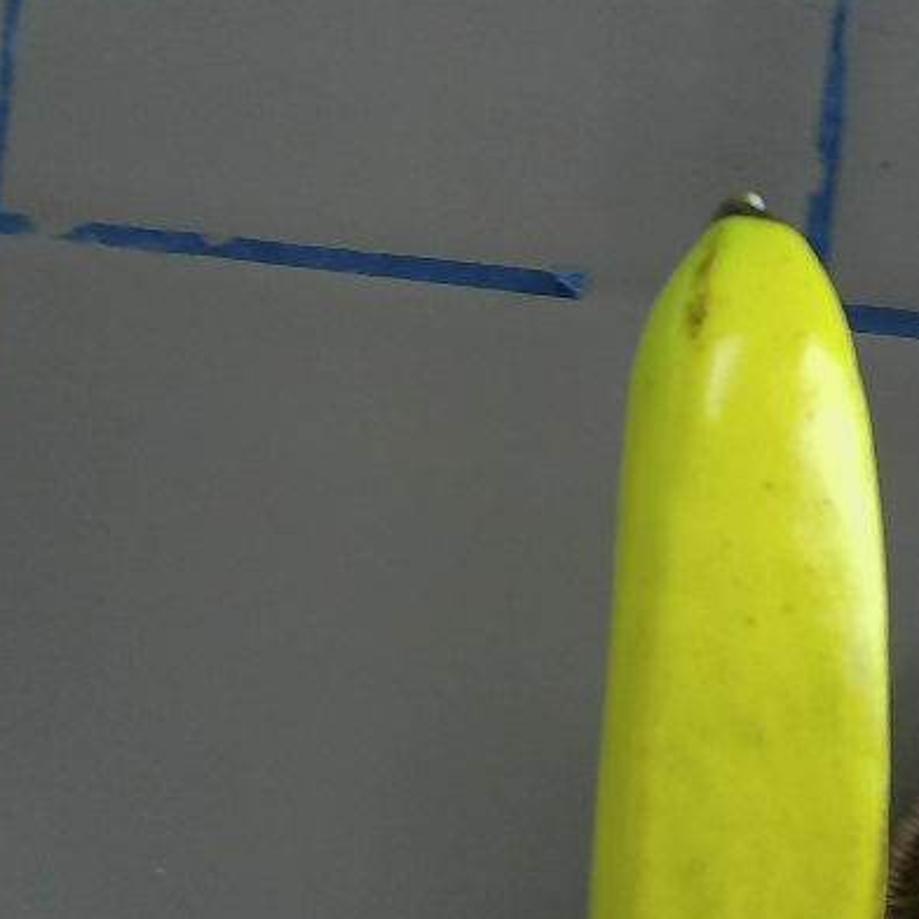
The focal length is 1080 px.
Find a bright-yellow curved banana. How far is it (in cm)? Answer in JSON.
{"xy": [739, 868], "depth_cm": 11.4}
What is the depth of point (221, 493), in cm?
48.0
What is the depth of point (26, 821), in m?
0.508
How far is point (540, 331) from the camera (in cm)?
43.8
